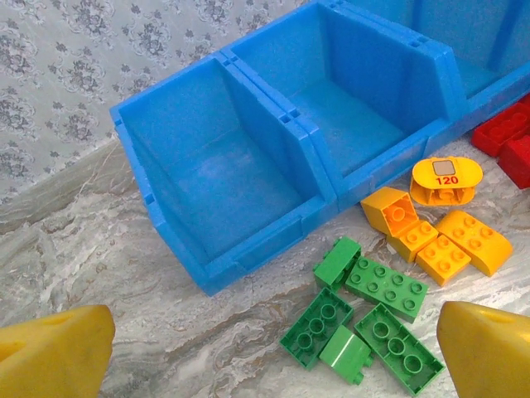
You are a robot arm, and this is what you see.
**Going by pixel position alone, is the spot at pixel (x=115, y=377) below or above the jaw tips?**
Below

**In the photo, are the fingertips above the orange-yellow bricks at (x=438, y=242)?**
No

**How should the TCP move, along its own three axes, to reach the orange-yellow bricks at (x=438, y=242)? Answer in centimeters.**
Right by 15.0 centimeters, down by 8.9 centimeters and forward by 18.0 centimeters

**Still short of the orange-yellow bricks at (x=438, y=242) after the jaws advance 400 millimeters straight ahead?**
No

